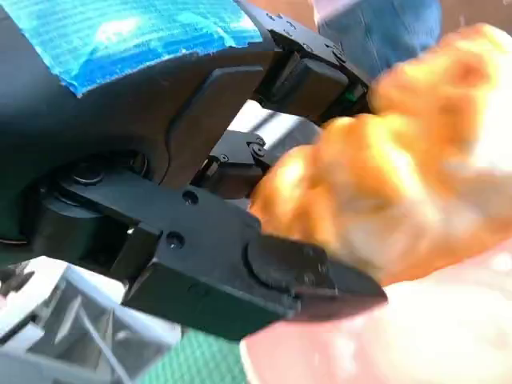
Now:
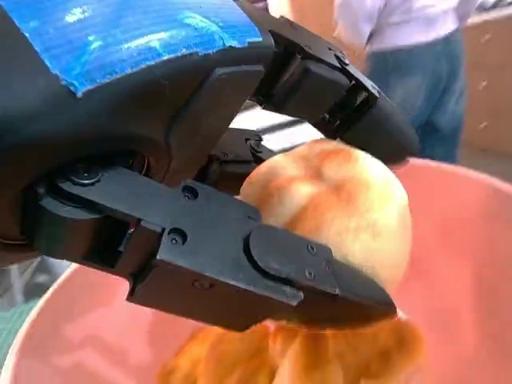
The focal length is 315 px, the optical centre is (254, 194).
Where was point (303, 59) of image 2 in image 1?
moved
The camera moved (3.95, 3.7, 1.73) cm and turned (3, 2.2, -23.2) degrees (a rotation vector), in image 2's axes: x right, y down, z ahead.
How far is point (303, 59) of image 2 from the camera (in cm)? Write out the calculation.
Match in image 1: it moved, so can't triangulate
Depth ≈ 10.6 cm
